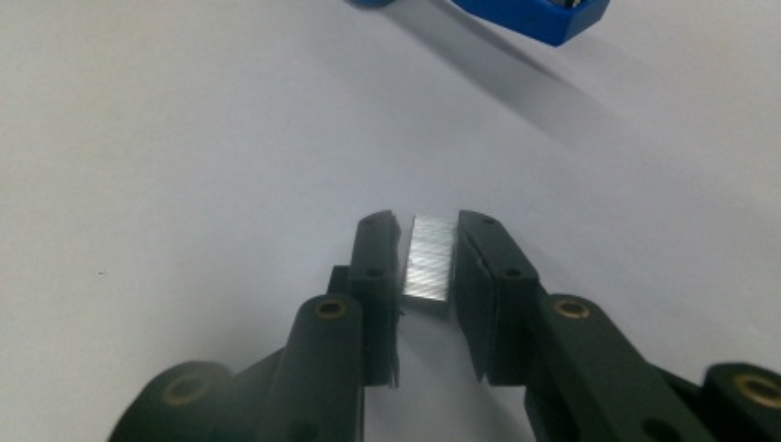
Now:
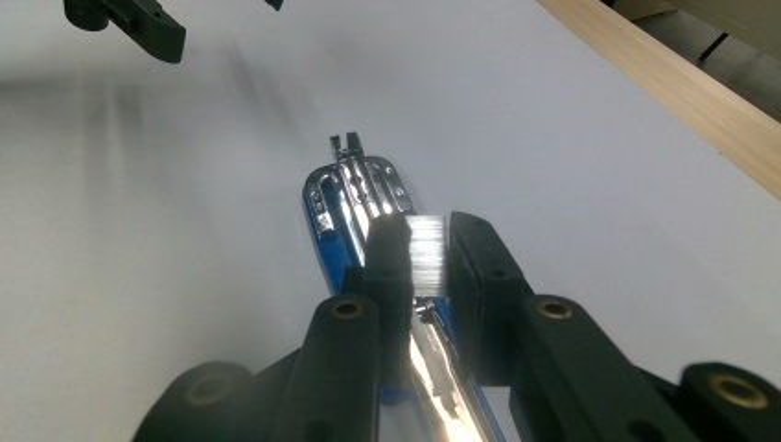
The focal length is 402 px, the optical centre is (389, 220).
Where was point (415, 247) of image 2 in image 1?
moved
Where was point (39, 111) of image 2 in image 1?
out of view
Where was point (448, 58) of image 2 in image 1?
out of view
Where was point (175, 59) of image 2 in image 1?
moved
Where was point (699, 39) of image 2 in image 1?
out of view
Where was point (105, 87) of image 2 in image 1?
out of view
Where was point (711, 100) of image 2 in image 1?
out of view
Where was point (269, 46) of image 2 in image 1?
out of view
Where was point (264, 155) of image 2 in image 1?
out of view
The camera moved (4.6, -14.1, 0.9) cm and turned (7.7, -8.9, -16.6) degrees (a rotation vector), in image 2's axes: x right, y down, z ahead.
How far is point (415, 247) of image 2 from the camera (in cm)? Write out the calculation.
In image 1: it moved, so can't triangulate
Depth ≈ 9.7 cm
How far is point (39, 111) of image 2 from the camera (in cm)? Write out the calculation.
In image 1: out of view, so can't triangulate
Depth ≈ 29.0 cm
